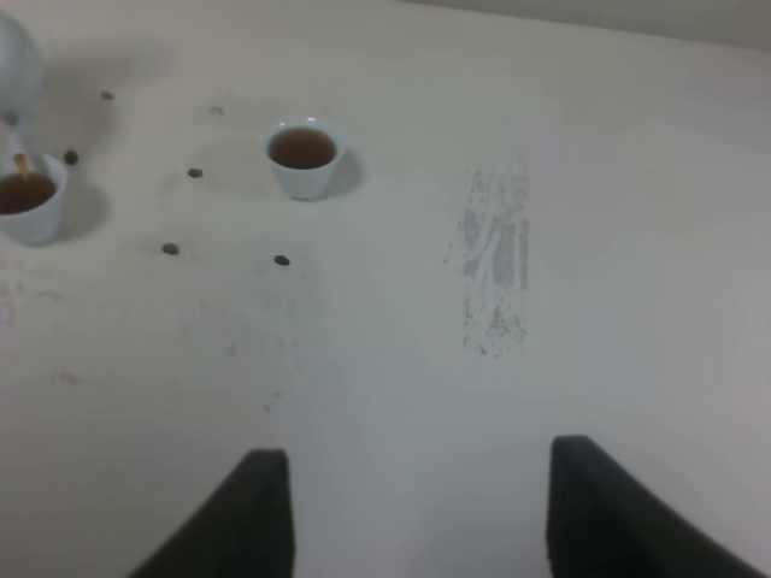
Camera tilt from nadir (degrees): 40
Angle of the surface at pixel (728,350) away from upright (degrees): 90
